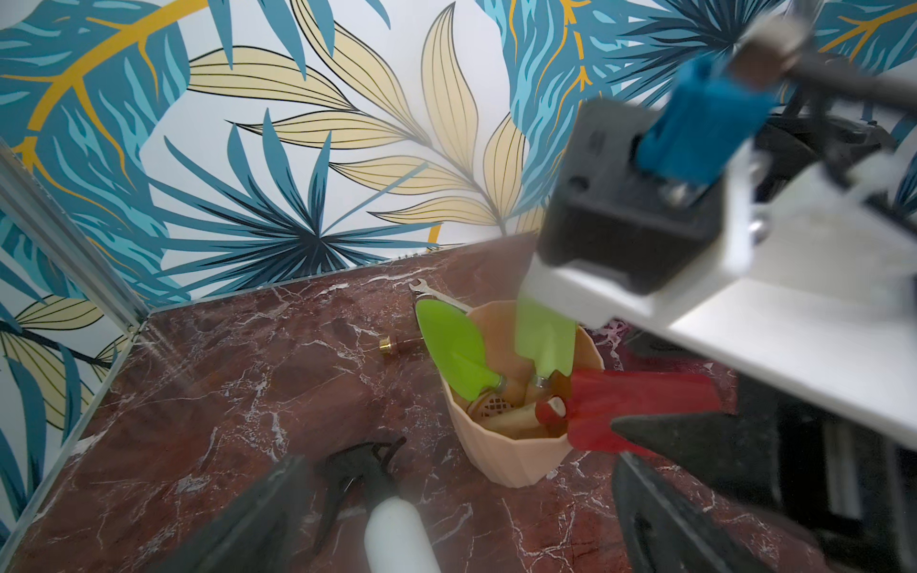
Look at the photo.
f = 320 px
<question>Suppose the lens is sharp at the distance of the spray bottle at pixel <396, 536>. Is the brass fitting at pixel <387, 345> blurry from being behind the focus or in front of the focus?
[1] behind the focus [2] in front of the focus</question>
<answer>1</answer>
<question>If the camera focused exactly on the spray bottle at pixel <396, 536>, would the brass fitting at pixel <387, 345> be blurred because it lies in front of the focus or behind the focus?
[1] behind the focus [2] in front of the focus</question>
<answer>1</answer>
